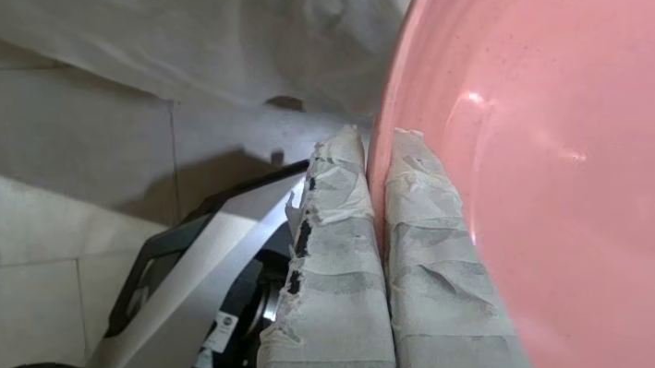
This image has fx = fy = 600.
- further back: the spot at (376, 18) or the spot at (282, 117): the spot at (282, 117)
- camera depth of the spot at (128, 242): 106 cm
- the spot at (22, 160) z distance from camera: 99 cm
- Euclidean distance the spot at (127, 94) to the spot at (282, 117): 28 cm
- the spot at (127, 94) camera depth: 103 cm
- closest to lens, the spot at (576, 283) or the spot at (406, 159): the spot at (406, 159)
